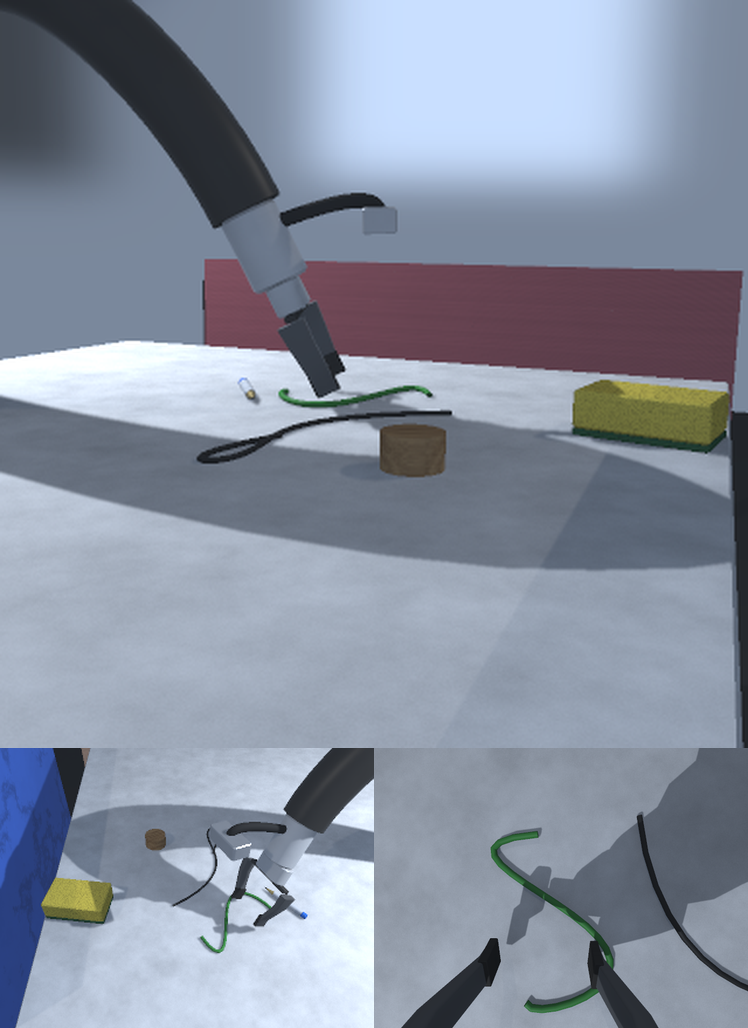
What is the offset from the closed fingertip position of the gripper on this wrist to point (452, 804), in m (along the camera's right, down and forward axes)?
(-0.085, -0.124, 0.024)

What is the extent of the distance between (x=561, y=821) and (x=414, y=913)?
15.4 centimetres

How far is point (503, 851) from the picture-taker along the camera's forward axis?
0.163 m

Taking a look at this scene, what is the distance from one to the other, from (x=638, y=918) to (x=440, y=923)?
0.562 feet

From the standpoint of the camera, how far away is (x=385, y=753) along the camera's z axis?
6.83 inches

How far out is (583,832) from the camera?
0.159m

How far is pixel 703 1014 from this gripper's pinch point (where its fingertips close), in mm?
137

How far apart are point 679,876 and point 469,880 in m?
0.179

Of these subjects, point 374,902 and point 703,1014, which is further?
point 374,902

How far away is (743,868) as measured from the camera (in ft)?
0.490

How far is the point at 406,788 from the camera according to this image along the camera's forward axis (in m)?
0.171

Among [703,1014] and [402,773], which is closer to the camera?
[703,1014]

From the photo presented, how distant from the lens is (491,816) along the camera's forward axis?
0.165 m

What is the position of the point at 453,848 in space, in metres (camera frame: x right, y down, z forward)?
(-0.097, -0.035, 0.166)

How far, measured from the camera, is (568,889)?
0.158 m

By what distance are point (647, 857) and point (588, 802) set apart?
0.224 feet

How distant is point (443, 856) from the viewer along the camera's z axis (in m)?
0.166

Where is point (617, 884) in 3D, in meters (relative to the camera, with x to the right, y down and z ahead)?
(0.047, -0.003, 0.155)

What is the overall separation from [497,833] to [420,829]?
72 millimetres

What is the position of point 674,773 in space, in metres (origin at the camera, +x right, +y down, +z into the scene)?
(0.096, -0.097, 0.156)

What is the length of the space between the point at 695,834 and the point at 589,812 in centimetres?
8.9

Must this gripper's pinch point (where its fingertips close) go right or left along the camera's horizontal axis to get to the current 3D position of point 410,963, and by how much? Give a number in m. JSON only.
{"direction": "left", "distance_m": 0.121}

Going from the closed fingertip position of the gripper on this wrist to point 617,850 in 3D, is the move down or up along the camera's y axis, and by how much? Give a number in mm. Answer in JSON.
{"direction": "up", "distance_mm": 81}

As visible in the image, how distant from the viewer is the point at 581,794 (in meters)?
0.160
